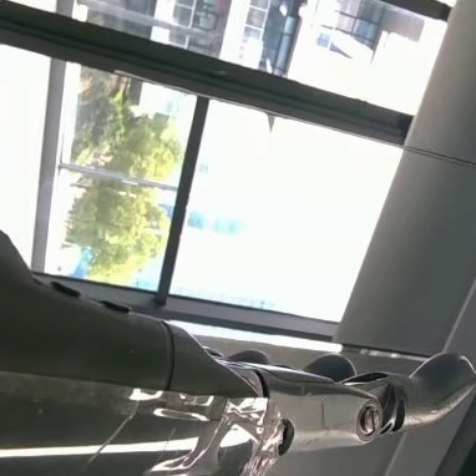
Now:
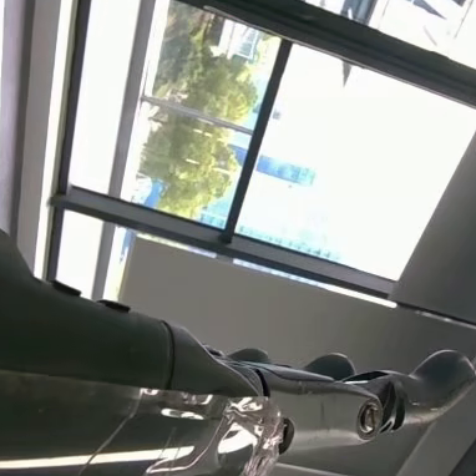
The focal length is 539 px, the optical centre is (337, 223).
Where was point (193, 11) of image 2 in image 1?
[108, 74]
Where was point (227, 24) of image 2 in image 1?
[145, 84]
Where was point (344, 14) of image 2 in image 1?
[261, 65]
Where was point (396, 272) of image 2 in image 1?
[338, 312]
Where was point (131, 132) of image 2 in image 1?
[51, 202]
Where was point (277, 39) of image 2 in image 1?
[193, 96]
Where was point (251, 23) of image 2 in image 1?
[165, 83]
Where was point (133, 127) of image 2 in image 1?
[53, 196]
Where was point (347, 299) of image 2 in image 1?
[293, 347]
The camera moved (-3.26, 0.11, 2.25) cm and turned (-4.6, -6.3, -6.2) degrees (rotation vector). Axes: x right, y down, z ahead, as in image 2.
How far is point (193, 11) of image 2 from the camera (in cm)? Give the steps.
In image 1: (108, 74)
Lens distortion: small
Corrected for the turn = (108, 74) rotated by (4.6, 6.3, 6.2) degrees = (189, 12)
Shift in x = 189 - 193 = -4 px, too small to triangulate
Estimated depth ≈ 249.2 cm
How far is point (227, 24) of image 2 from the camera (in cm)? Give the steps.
In image 1: (145, 84)
Lens distortion: small
Corrected for the turn = (145, 84) rotated by (4.6, 6.3, 6.2) degrees = (224, 25)
Shift in x = 224 - 227 = -3 px, too small to triangulate
Estimated depth ≈ 252.1 cm
